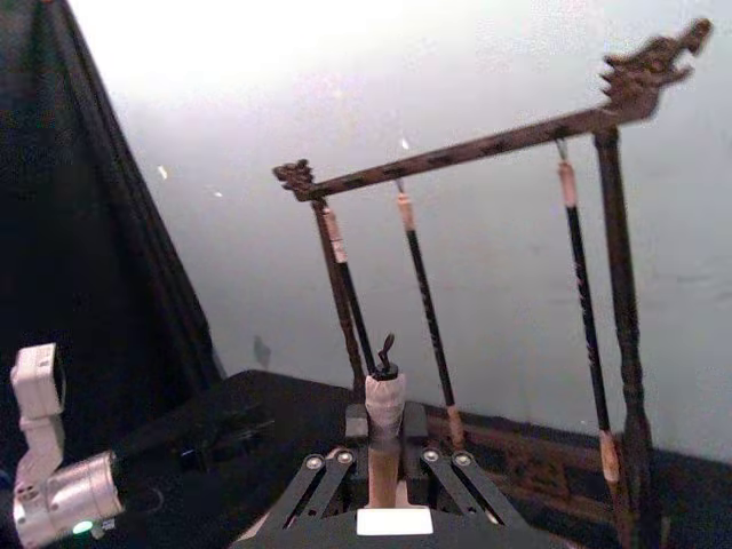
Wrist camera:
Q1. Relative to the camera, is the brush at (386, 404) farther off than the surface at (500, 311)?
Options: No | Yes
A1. No

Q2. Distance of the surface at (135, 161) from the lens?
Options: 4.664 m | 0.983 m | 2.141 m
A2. 0.983 m

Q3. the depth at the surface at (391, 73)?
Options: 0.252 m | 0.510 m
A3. 0.510 m

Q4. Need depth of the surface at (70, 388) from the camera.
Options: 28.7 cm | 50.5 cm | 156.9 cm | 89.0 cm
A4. 89.0 cm

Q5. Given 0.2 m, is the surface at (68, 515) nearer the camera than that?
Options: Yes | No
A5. No

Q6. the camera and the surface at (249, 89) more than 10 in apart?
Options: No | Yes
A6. Yes

